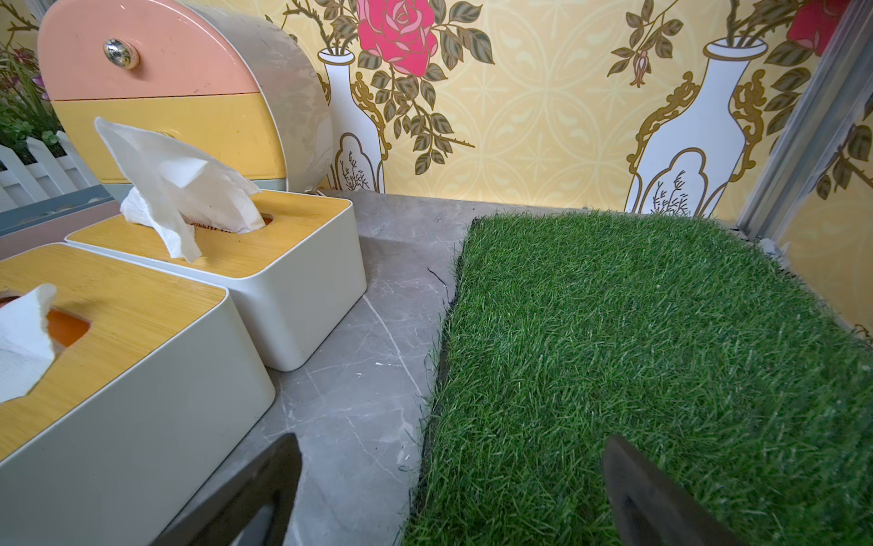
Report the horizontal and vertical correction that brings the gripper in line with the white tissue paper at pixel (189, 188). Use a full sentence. In the plane perpendicular to the gripper's axis, the tool must move to align with the white tissue paper at pixel (189, 188) by 18.2cm to the left and 4.2cm up.
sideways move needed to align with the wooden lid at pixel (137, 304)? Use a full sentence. For the fingers to line up with the wooden lid at pixel (137, 304), the hand should shift 19.2cm to the left.
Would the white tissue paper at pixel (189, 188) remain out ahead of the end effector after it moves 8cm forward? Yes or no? Yes
